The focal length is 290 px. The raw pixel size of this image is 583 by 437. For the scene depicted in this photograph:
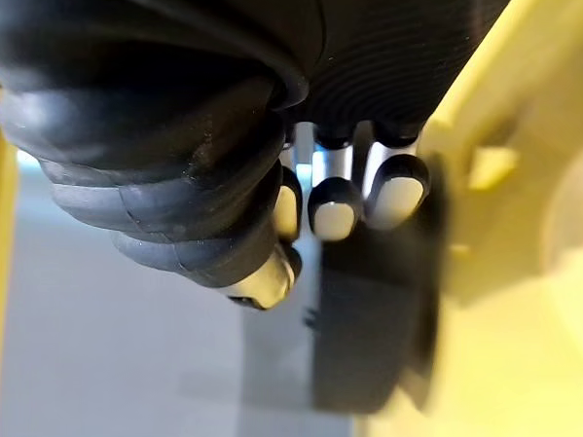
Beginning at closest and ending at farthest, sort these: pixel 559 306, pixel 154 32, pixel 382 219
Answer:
pixel 154 32 → pixel 559 306 → pixel 382 219

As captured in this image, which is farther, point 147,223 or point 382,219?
point 382,219

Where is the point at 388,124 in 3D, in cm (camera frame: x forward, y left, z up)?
(10.8, -3.5, 3.3)

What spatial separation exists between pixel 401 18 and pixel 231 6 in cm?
3.7

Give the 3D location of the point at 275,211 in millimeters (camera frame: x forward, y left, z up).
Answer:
(113, 6, 3)

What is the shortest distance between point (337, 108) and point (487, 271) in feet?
0.343

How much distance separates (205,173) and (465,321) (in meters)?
0.142

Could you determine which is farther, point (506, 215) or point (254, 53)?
point (506, 215)

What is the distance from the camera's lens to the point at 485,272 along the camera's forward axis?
0.451ft

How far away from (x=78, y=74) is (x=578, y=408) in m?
0.154

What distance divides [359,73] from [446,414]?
157 millimetres

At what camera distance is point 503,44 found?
0.476ft

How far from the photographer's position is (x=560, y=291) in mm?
103

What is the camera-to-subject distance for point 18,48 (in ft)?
0.127

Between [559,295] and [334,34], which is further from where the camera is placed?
[559,295]

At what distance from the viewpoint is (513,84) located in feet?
0.457

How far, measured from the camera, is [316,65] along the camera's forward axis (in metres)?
0.071

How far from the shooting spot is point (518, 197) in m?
0.131

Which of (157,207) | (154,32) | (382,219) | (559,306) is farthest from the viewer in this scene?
(382,219)

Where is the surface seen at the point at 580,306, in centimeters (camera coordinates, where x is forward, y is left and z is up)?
(9.7, -9.5, -2.9)

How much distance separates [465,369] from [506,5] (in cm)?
13.8

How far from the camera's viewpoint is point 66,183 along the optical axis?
0.063 m

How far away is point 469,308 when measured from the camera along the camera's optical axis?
141 millimetres
